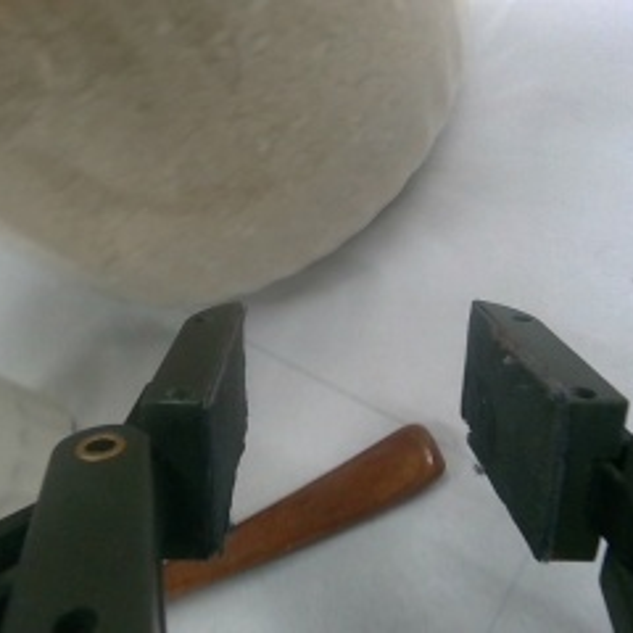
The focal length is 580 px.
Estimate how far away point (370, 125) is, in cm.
13.7
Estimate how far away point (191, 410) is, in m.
0.07
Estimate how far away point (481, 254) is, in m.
0.17
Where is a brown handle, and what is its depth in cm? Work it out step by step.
Location: (389, 473)
Endpoints: (288, 496), (314, 542)
Size in pixels = √((314 - 288)² + (542 - 496)²) = 53 px
Physical size ≈ 1.3 cm
Distance from the camera = focal length × physical size / size in pixels = 580 × 1.3 / 53 = 14.2 cm
